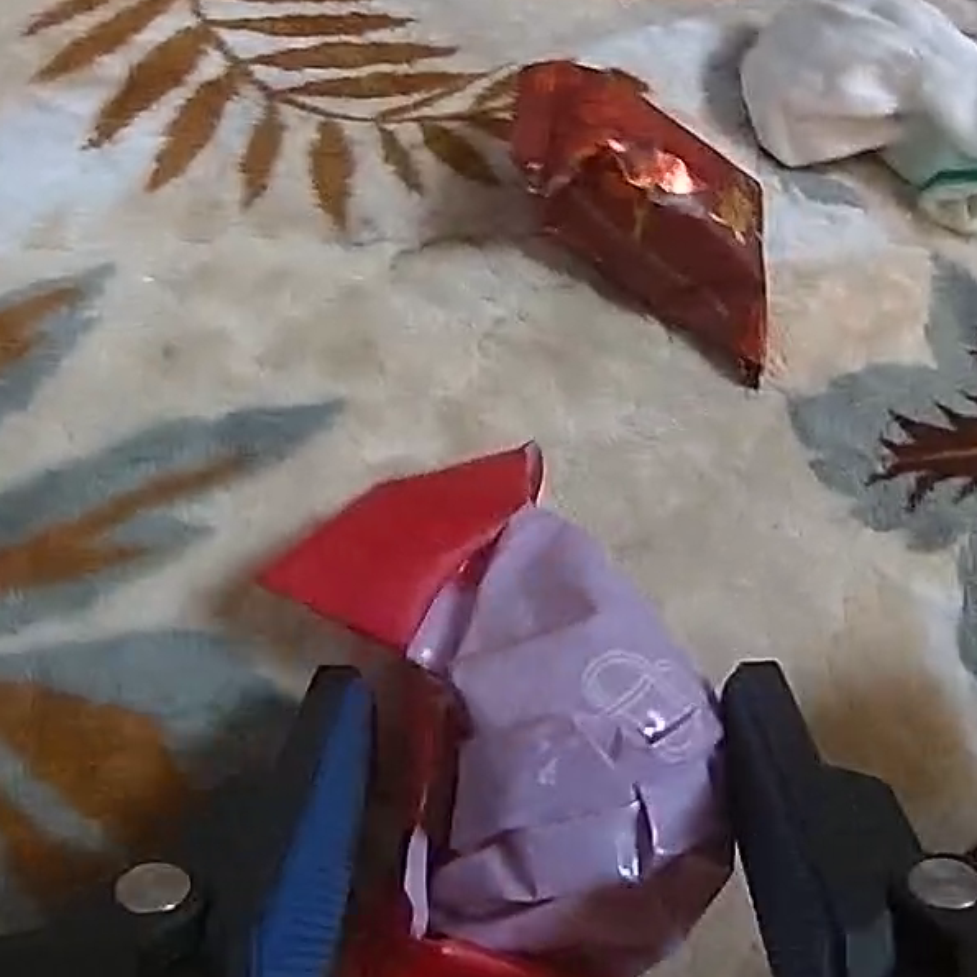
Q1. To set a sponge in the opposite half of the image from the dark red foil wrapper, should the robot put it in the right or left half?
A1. left

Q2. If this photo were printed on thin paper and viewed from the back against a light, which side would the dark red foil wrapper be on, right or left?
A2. left

